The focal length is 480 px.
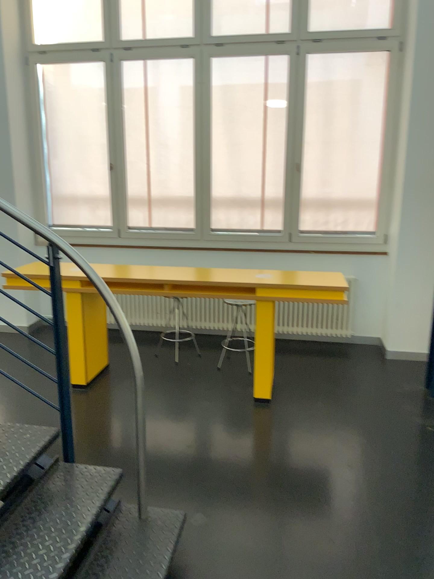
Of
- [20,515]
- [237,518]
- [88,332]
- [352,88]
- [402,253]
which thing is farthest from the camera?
[352,88]

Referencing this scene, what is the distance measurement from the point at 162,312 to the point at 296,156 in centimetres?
201

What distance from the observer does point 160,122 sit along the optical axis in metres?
4.82

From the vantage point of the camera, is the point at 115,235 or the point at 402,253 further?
the point at 115,235

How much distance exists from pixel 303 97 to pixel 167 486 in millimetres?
3608

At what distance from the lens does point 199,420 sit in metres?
3.19

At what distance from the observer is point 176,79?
183 inches

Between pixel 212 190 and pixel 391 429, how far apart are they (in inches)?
110

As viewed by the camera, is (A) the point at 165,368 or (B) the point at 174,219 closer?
(A) the point at 165,368

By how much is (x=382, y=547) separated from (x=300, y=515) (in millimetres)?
381

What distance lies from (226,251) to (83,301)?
1623 mm

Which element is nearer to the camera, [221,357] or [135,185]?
[221,357]

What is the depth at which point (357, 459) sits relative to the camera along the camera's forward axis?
9.13ft

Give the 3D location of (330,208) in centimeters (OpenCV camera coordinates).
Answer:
(111, -73, 470)

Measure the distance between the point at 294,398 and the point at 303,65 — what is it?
2988 mm

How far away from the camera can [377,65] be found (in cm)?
432

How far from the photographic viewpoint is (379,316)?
4645 millimetres

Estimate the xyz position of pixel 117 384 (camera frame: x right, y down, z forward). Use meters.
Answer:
(-0.77, 0.79, 3.77)

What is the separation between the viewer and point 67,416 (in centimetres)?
222

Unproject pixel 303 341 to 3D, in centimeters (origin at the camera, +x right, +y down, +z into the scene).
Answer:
(83, 56, 463)

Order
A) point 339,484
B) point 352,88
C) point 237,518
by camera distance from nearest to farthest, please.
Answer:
point 237,518 < point 339,484 < point 352,88

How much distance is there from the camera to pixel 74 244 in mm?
4844

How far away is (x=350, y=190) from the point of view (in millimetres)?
4613
